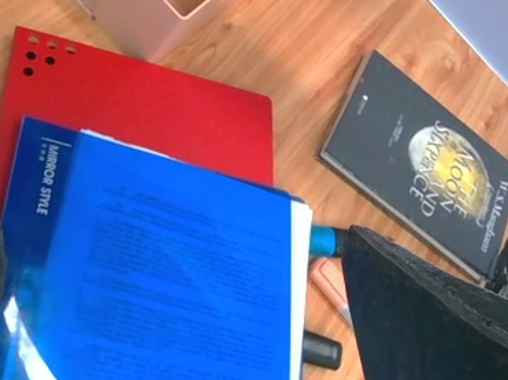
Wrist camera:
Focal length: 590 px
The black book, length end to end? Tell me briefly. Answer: Approximately 22.0 cm.
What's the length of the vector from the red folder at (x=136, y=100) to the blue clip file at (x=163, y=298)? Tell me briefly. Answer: Around 16.2 cm.
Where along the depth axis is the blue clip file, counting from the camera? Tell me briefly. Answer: Roughly 43.4 cm from the viewpoint.
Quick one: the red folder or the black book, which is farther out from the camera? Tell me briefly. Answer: That would be the black book.
